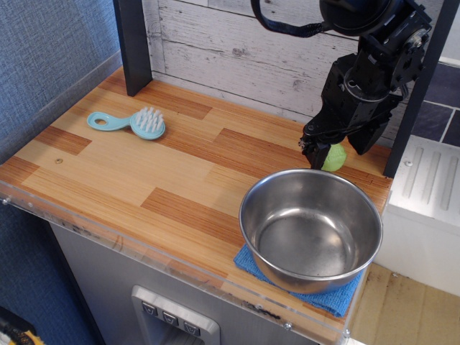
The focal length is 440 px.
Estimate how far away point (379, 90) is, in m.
0.363
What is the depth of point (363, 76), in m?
0.360
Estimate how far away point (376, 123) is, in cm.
43.3
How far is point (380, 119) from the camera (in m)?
0.431
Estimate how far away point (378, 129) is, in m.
0.429
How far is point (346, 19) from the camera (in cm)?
25.7
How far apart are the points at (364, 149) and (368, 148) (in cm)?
0.5
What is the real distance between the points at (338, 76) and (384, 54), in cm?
5.0
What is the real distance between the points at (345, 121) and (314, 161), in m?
0.052
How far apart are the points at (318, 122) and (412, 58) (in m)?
0.103
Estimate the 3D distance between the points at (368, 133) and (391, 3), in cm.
21.1
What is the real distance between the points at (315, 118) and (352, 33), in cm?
15.0
